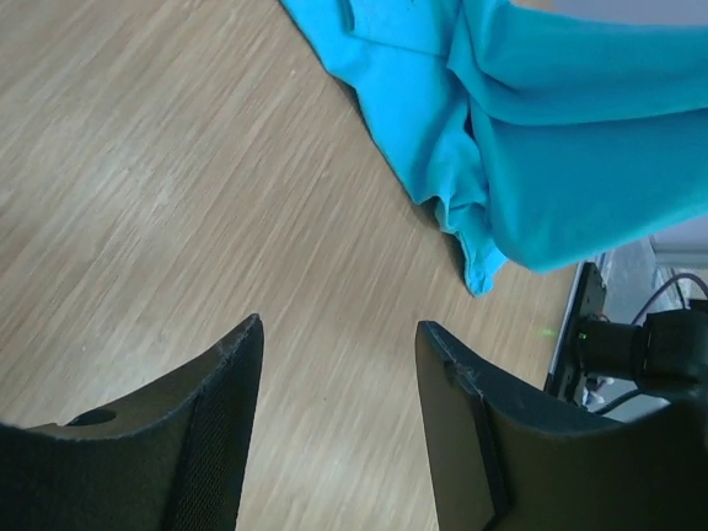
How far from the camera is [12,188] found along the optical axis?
172mm

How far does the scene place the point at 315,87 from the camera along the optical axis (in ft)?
0.895

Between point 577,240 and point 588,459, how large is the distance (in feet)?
1.067

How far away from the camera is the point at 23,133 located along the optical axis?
0.570ft

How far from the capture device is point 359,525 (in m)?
0.311

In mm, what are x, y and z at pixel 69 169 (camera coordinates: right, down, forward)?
(-110, -37, 185)

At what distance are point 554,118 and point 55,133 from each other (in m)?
0.303

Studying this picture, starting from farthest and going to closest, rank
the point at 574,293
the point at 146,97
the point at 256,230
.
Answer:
the point at 574,293 > the point at 256,230 > the point at 146,97

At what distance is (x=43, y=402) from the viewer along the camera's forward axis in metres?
0.181

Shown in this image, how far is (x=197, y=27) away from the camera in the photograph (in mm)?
220

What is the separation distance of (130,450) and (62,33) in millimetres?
187

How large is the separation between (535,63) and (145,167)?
0.270 m

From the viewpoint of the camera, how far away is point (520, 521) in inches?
2.60

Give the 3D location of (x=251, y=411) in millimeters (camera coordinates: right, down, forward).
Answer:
(-27, 39, 128)

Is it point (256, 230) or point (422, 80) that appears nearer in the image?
point (256, 230)

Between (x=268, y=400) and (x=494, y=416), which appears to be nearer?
(x=494, y=416)

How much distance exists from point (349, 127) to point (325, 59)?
41mm

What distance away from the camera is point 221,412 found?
97 mm

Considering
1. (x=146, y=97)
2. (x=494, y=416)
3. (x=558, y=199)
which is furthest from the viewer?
(x=558, y=199)

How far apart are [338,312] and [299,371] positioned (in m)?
0.043

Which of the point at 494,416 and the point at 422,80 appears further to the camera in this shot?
the point at 422,80

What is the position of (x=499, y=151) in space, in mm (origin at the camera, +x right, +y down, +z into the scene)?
(111, -87, 367)

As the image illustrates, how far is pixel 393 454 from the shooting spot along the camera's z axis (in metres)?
0.335
